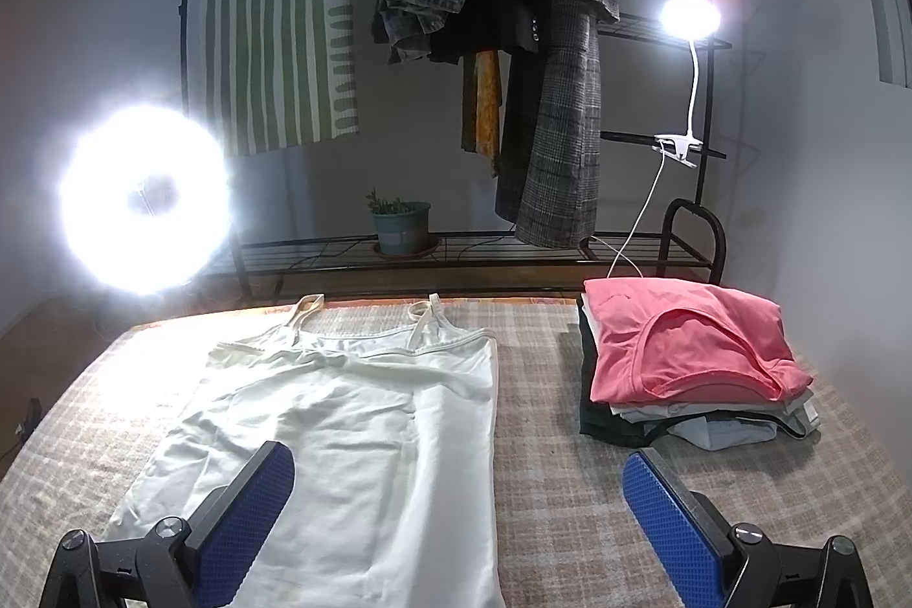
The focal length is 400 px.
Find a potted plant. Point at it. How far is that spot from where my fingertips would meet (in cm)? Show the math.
Where the fingertips would meet: at (457, 437), depth ≈ 12.9 cm
Potted plant: at (402, 222), depth ≈ 95.5 cm
Ahead = object depth − fingertip depth = 95.5 − 12.9 = 82.6 cm
Right of the fingertips ≈ -12.9 cm
Down from the fingertips ≈ -29.6 cm
Distance = √(ahead² + right² + down²) = √(82.6² + (-12.9)² + (-29.6)²) = 88.7 cm
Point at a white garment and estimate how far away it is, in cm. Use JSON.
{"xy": [369, 605], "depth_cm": 21.2}
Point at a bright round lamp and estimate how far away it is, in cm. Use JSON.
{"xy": [146, 181], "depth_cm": 47.0}
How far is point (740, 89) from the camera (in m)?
0.99
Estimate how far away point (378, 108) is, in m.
1.30
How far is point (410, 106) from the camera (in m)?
1.30
